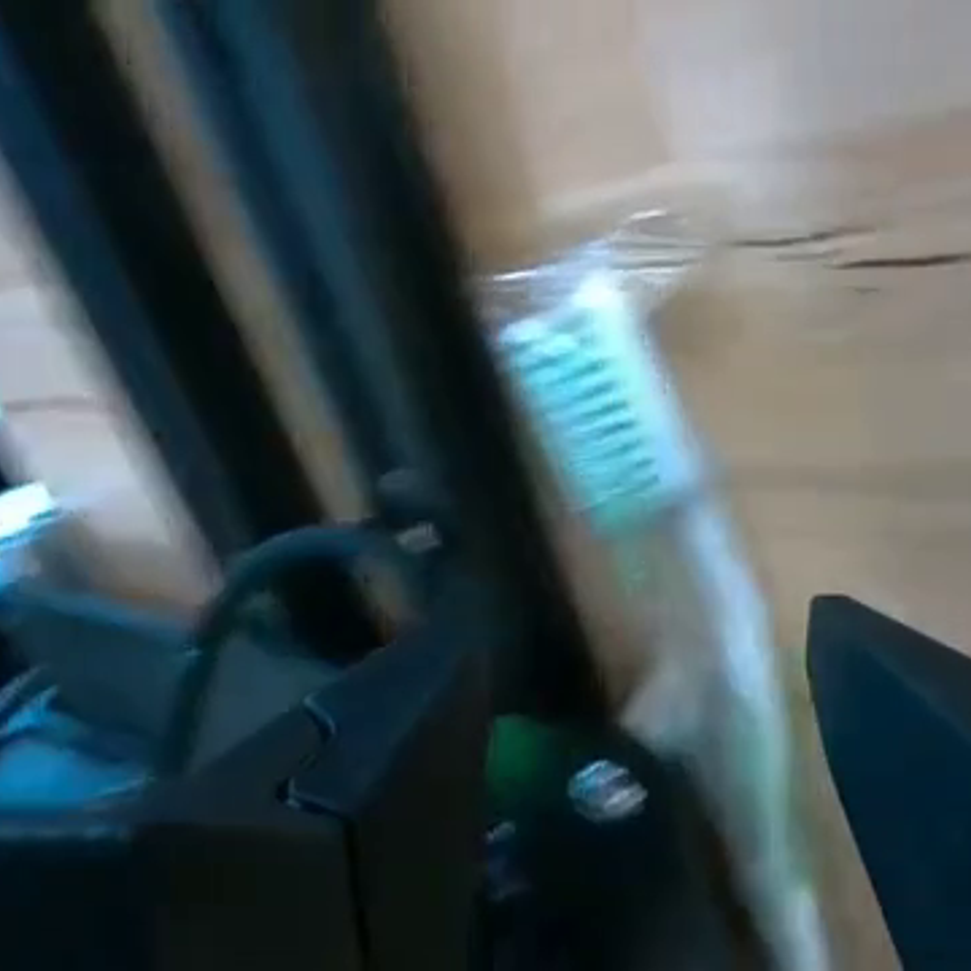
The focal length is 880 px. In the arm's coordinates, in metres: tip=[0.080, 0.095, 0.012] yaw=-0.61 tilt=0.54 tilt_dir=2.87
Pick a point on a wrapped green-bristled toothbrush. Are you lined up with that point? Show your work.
Wrapped green-bristled toothbrush: at (600, 405)
Going straight down, the gripper lands at: (724, 539)
Gap right in the image ≈ -0.021 m
Gap up in the image ≈ 0.018 m
Image right, in the arm's axes = (cos(yaw), sin(yaw)) = (cos(-0.61), sin(-0.61)) = (0.820, -0.573)
Image up, in the arm's axes = (-sin(yaw), cos(yaw)) = (0.573, 0.820)
Move = gap right × image right + gap up × image up = -0.021 × (0.820, -0.573) + 0.018 × (0.573, 0.820) = (-0.007, 0.027) m
Goal = tip + move = (0.080, 0.095) + (-0.007, 0.027) = (0.073, 0.122) m
Distance to move = √((-0.007)² + 0.027²) = 0.028 m
Lined up (within 0.02 m)? 0.028 ≥ 0.02, so no
